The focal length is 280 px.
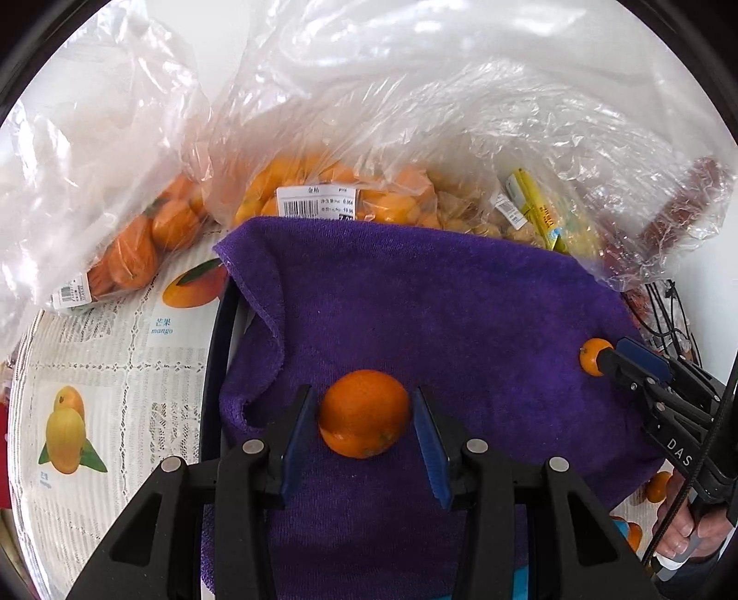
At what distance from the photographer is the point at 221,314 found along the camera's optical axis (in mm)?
132

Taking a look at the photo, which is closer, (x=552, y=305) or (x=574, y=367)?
(x=574, y=367)

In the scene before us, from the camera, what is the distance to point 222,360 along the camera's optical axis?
0.412 feet

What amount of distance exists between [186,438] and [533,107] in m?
0.266

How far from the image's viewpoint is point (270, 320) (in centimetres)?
14.5

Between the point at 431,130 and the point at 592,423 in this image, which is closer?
the point at 431,130

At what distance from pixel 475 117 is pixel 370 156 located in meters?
0.066

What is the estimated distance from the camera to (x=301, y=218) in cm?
16.6

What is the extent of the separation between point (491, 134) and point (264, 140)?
0.129m

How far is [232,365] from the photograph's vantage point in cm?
13.3

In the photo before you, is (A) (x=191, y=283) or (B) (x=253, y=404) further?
(A) (x=191, y=283)

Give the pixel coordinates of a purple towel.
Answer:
(438,305)

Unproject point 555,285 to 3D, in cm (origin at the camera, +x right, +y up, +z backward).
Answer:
(17.4, 3.2, -21.4)

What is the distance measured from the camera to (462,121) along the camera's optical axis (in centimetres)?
12.2

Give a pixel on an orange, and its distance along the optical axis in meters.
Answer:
(365, 413), 0.096 meters

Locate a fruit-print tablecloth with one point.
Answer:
(92, 369)

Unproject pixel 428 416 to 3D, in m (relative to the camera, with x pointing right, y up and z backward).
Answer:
(0.022, -0.033, -0.091)

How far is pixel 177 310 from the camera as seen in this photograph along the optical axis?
0.160 metres

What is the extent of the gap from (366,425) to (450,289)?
13.4 centimetres

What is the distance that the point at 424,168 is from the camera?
159 millimetres
